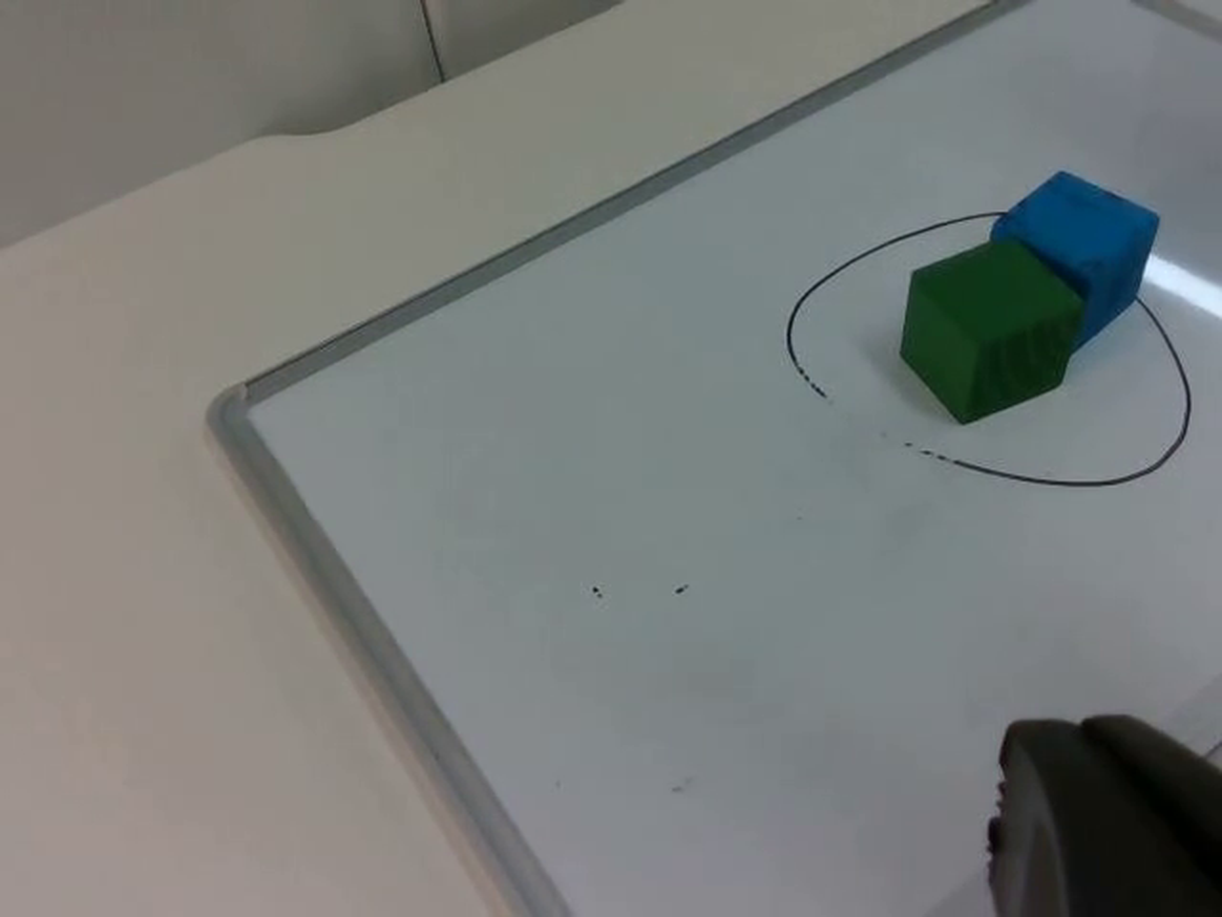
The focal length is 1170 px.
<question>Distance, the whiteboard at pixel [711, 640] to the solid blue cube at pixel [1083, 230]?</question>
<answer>234mm</answer>
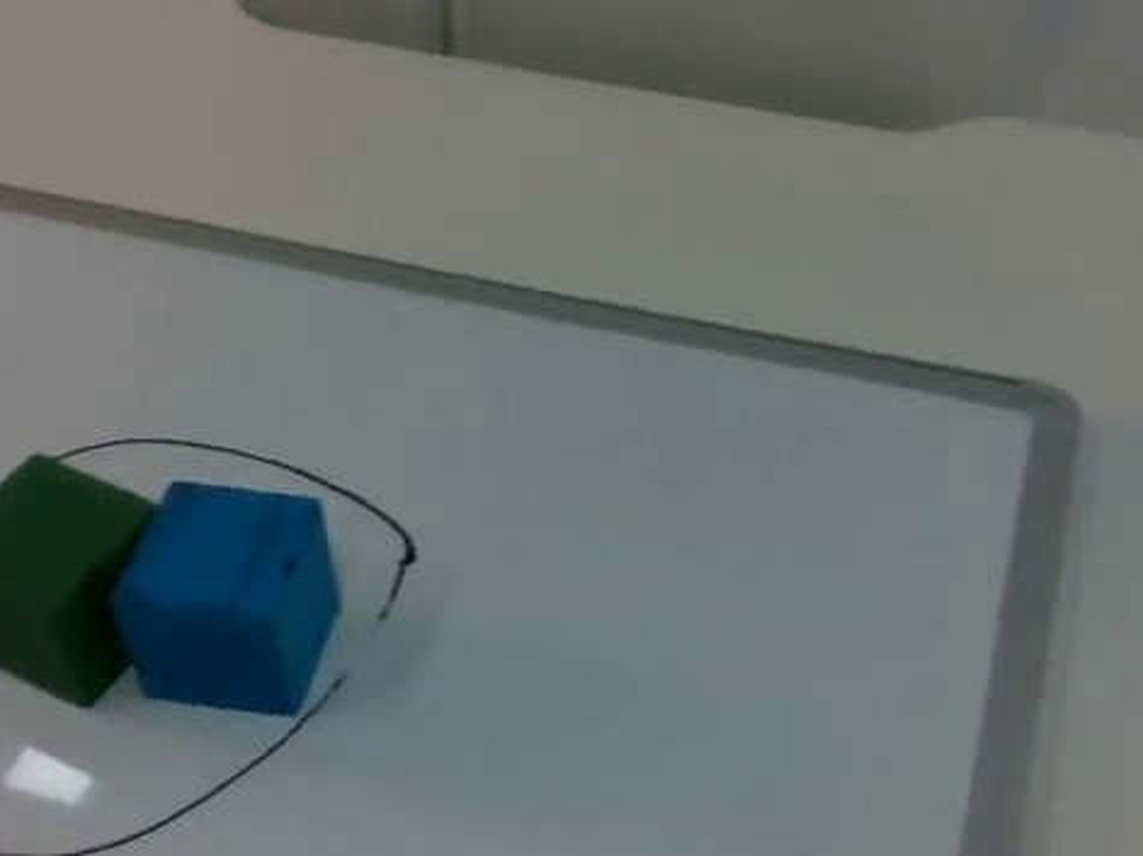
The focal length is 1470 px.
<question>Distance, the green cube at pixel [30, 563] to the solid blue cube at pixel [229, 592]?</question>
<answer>61mm</answer>
